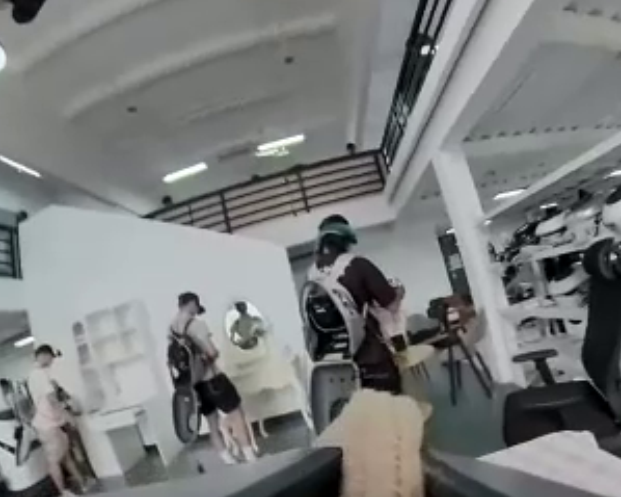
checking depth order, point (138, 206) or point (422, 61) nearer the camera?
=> point (422, 61)
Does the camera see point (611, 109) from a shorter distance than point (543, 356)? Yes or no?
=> no
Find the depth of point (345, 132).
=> ~8.58 m
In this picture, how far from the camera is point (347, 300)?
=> ~1.54 m
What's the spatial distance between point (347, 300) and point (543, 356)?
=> ~1.07 m
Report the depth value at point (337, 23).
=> ~5.30 m
